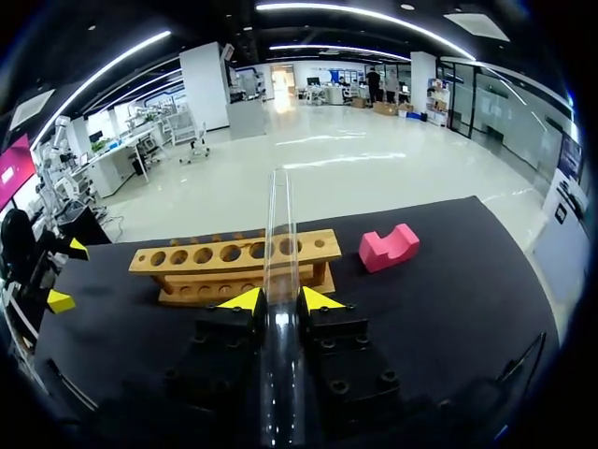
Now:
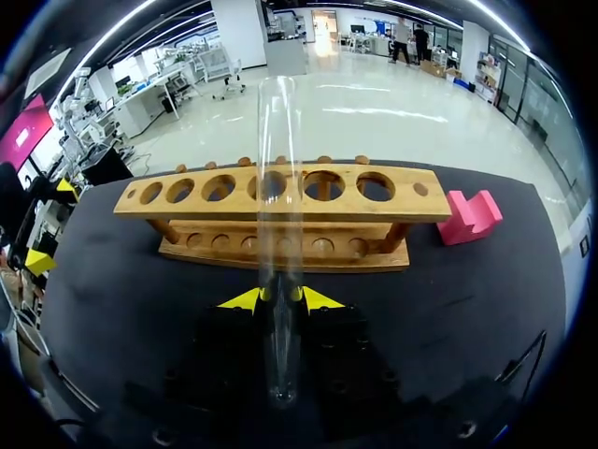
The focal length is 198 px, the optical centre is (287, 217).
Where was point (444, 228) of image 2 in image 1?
[366, 260]
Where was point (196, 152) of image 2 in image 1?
[166, 215]
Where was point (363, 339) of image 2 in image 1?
on the gripper
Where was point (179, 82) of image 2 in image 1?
[149, 144]
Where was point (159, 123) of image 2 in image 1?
[129, 186]
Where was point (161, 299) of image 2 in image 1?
[163, 334]
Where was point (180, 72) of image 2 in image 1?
[150, 133]
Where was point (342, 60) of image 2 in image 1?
[300, 114]
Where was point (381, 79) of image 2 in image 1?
[337, 127]
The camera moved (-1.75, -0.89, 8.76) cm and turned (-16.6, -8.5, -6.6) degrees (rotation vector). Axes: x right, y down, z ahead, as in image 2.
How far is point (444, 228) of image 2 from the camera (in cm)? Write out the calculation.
Match in image 1: (366, 260)
Lens distortion: too large to triangulate
Estimated depth ≈ 15.2 cm
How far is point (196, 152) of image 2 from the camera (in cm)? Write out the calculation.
Match in image 1: (166, 215)
Lens distortion: too large to triangulate
Estimated depth ≈ 171.7 cm
